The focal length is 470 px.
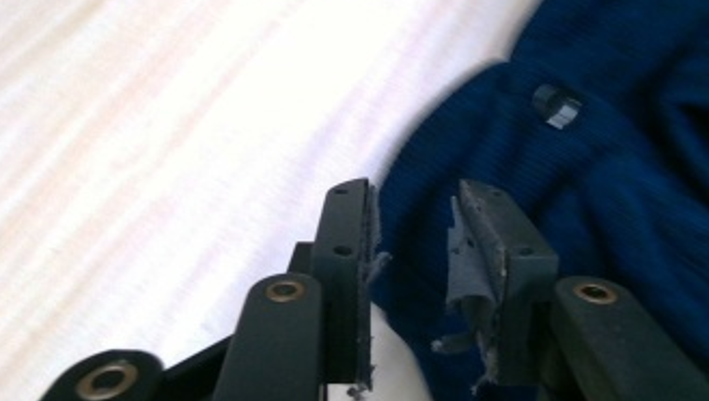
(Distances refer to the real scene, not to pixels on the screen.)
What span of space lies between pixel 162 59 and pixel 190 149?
0.135ft

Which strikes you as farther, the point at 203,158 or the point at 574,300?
the point at 203,158

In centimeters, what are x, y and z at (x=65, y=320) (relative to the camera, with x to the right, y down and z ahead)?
(-9.4, 3.9, 15.6)

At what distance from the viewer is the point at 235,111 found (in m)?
0.171

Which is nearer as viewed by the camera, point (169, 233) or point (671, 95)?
point (671, 95)

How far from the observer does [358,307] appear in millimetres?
77

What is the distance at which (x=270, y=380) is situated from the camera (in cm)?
5.5

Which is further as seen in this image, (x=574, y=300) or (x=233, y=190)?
(x=233, y=190)

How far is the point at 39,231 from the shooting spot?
166 mm

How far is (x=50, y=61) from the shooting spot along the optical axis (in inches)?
7.35

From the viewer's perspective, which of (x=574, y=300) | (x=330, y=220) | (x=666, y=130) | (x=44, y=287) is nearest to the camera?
(x=574, y=300)

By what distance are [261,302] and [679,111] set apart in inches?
5.35

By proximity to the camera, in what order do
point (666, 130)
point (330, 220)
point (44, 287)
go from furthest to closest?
point (44, 287) > point (666, 130) > point (330, 220)

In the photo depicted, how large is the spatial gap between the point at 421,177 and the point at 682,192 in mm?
73

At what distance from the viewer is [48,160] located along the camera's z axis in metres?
0.174

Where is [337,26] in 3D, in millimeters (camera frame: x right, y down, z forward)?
(-6, -66, 177)

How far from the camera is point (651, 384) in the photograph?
0.171 ft

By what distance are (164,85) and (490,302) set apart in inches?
5.87

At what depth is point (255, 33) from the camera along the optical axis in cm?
18.0

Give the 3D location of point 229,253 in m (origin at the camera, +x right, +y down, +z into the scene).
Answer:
(-0.041, 0.017, 0.156)

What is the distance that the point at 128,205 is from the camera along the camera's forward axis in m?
0.165

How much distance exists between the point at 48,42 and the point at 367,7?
0.128 m

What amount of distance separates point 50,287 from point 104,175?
4.1 centimetres
